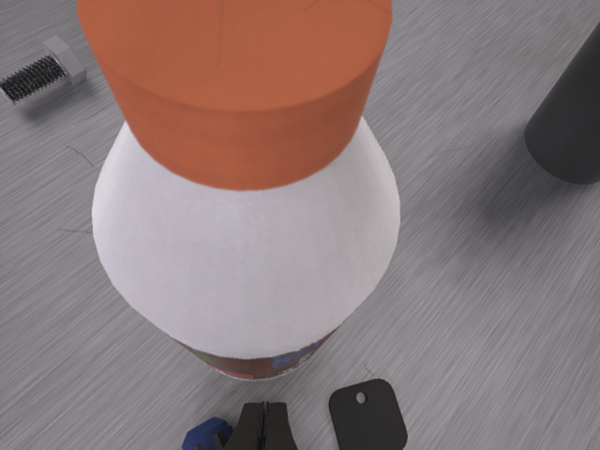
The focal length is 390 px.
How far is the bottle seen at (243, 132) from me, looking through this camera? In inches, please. About 1.3 in.
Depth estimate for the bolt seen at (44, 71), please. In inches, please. Roughly 7.1 in.
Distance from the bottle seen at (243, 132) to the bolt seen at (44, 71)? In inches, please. approx 7.7 in
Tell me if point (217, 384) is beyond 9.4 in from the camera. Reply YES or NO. NO
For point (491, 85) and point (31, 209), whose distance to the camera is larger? It's point (491, 85).
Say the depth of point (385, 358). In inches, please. I'd say 5.9 in.
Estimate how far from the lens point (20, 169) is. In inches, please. I'd estimate 6.8 in.
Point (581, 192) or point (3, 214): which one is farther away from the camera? That would be point (581, 192).
